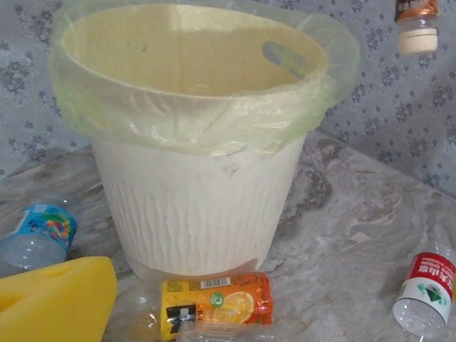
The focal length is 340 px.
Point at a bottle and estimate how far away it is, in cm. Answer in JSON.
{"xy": [39, 243], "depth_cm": 40.2}
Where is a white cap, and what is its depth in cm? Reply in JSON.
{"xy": [417, 41], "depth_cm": 28.4}
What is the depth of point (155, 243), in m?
0.368
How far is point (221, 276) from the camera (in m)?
0.416
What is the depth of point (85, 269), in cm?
8.2
